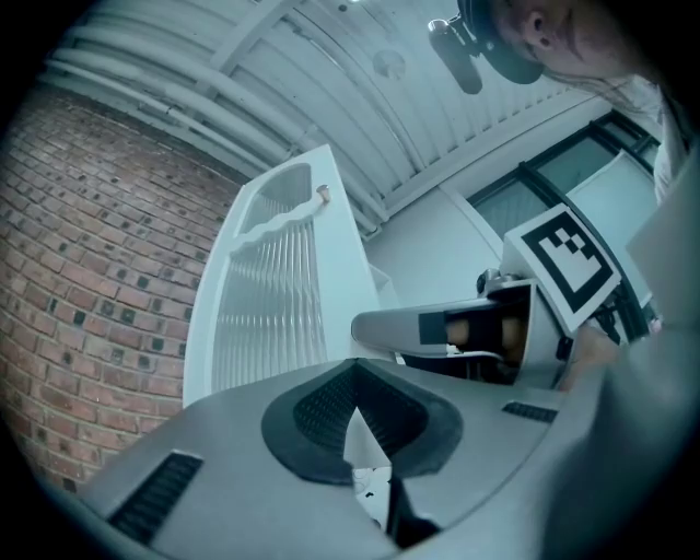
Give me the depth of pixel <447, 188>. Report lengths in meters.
1.358 m, roughly.
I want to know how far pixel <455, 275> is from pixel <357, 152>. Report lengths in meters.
1.321 m
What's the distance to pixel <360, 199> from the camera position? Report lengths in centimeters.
About 125.0 cm from the camera.
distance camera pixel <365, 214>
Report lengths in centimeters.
I'd estimate 147.7 cm.
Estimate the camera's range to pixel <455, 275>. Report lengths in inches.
Depth: 44.6 in.
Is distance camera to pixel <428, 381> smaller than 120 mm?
Yes
